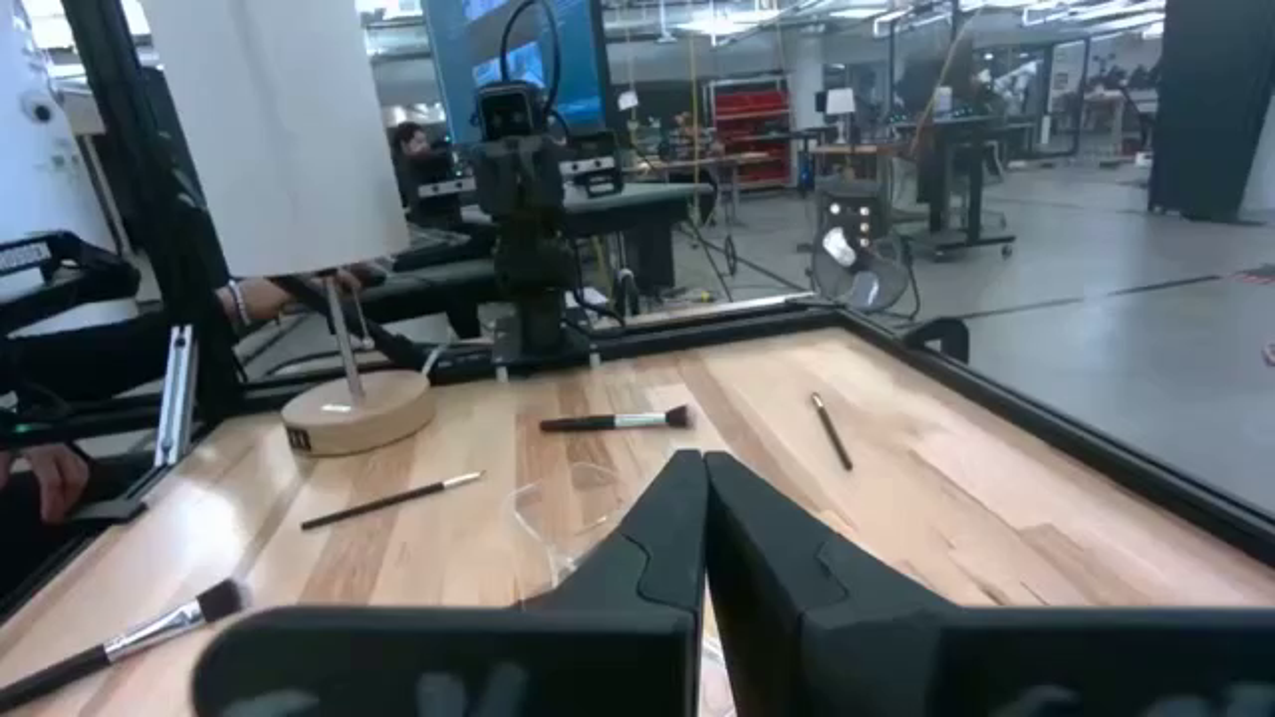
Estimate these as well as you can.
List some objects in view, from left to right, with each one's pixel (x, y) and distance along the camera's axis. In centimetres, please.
black makeup brush: [226, 598], 38.3 cm
white table lamp: [275, 102], 49.1 cm
computer monitor: [465, 34], 120.0 cm
black makeup brush: [680, 417], 58.1 cm
white table lamp: [841, 102], 454.9 cm

